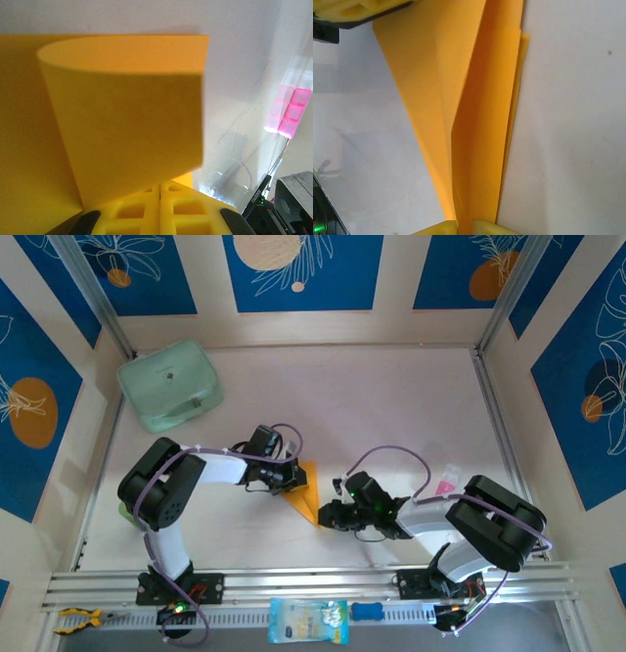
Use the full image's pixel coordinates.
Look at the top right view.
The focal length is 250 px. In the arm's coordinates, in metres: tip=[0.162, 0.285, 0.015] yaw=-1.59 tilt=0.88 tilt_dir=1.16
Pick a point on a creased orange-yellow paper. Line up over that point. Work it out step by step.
Creased orange-yellow paper: at (476, 117)
Where the gripper would land: (468, 231)
Offset right in the image ≈ 0.001 m
Offset up in the image ≈ 0.043 m
Image right, in the arm's axes = (cos(yaw), sin(yaw)) = (cos(-1.59), sin(-1.59)) = (-0.019, -1.000)
Image up, in the arm's axes = (-sin(yaw), cos(yaw)) = (1.000, -0.019)
Move = offset right × image right + offset up × image up = 0.001 × (-0.019, -1.000) + 0.043 × (1.000, -0.019) = (0.043, -0.002) m
Goal = tip + move = (0.162, 0.285) + (0.043, -0.002) = (0.205, 0.283) m
Length of the move = √(0.043² + (-0.002)²) = 0.043 m
Lined up before the move (within 0.02 m)? 0.043 ≥ 0.02, so no
